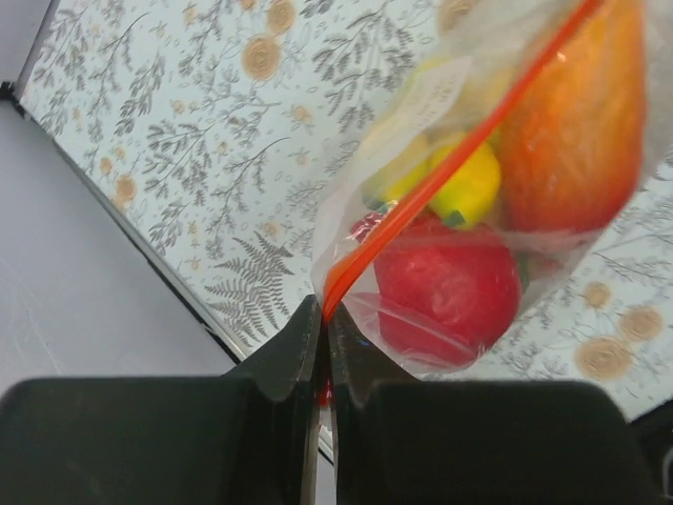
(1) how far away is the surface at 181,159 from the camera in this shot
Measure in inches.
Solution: From where the picture was taken, the surface at 181,159 is about 17.5 inches away.
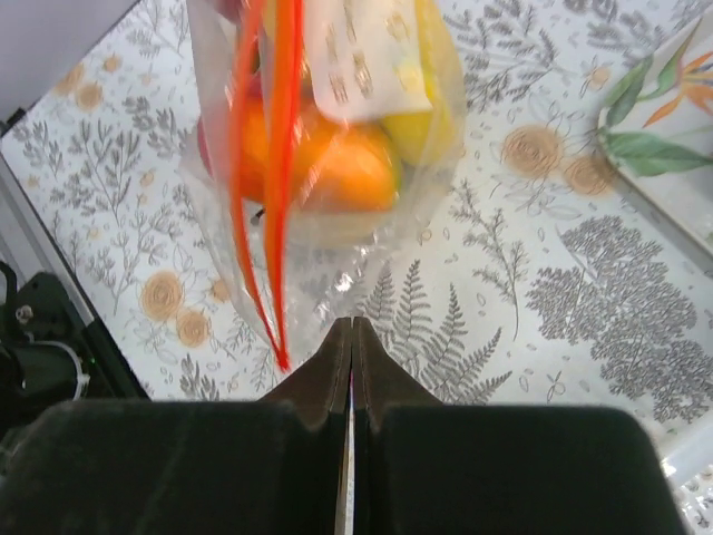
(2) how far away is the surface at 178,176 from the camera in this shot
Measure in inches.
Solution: From where the picture was taken, the surface at 178,176 is about 14.7 inches away.
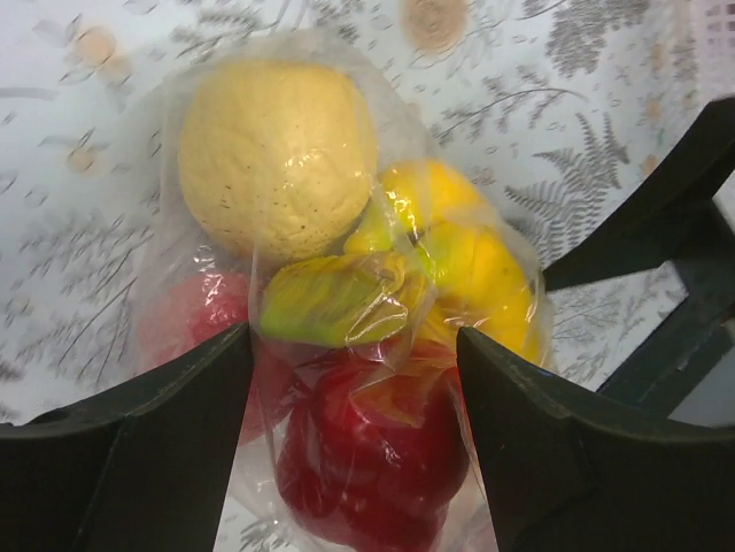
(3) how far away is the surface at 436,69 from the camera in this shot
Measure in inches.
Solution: From where the picture was taken, the surface at 436,69 is about 9.3 inches away.
